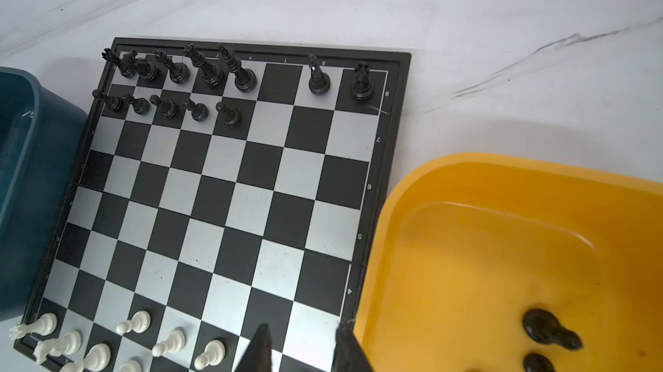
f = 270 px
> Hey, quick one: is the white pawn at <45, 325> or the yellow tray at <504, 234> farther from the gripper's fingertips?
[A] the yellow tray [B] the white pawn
B
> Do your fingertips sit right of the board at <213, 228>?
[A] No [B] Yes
B
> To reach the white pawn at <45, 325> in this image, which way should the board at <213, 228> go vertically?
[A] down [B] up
A
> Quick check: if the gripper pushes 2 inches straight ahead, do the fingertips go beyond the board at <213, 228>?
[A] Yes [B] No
B
